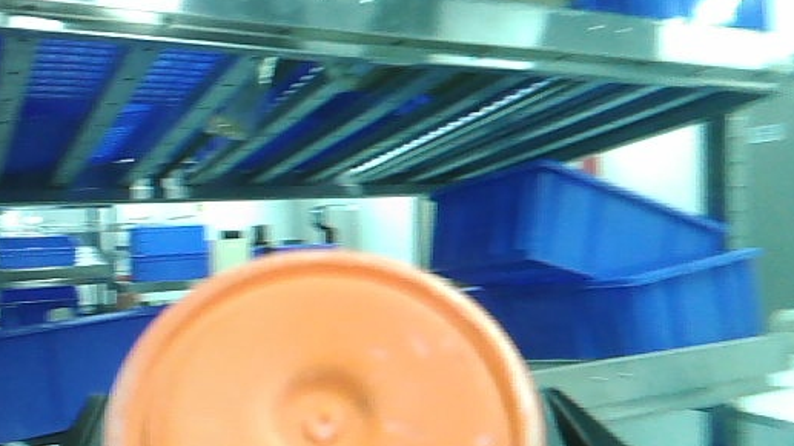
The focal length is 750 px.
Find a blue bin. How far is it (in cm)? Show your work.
Location: (536, 222)
Edges: (575, 170), (579, 277)
Size in pixels = √((579 - 575)² + (277 - 170)²) = 107 px
Actual size ≈ 18.9 cm
Depth = focal length × actual size / size in pixels = 750 × 18.9 / 107 = 132.5 cm
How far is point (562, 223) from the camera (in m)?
1.319
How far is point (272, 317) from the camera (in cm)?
9.1
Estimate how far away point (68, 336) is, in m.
1.446
